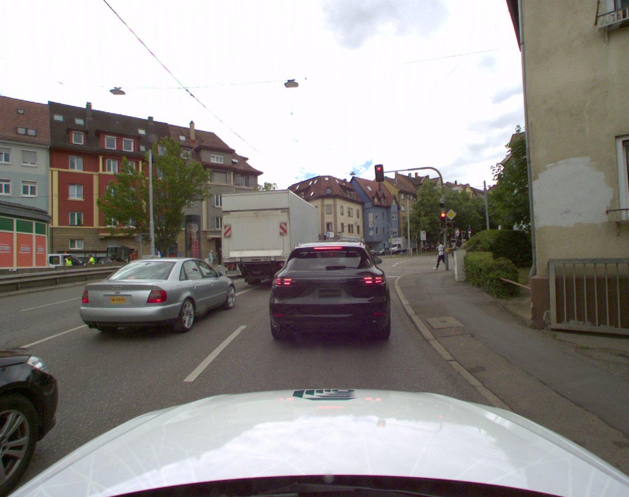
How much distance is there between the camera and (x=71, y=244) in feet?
146

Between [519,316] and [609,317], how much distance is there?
1.34 meters

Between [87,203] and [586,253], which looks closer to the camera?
[586,253]

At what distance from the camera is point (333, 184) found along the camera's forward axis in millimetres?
71300

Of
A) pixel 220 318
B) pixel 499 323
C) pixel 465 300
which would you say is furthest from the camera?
pixel 465 300

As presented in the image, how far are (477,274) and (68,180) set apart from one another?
48266mm

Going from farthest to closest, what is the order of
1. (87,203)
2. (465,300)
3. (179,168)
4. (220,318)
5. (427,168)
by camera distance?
(87,203), (179,168), (427,168), (465,300), (220,318)

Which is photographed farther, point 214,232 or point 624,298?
point 214,232

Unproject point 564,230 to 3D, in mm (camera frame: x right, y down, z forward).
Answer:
(4053, -286, 6063)

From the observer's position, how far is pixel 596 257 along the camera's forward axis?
5.67m

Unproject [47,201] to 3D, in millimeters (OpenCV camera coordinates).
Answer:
(-30192, -5184, 42906)

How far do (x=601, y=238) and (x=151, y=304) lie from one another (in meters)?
7.28

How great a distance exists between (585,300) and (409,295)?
4.90 m

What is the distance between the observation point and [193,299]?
24.4ft

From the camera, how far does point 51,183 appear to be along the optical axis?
142ft

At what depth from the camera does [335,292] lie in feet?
18.7

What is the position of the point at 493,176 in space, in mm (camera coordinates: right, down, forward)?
(7785, -3096, 16253)

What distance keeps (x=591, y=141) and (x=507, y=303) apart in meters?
3.30

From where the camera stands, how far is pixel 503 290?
8.46 m

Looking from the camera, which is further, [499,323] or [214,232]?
[214,232]

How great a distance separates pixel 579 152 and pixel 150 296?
24.3ft

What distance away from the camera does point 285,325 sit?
5773 mm

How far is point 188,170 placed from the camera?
29.8 meters
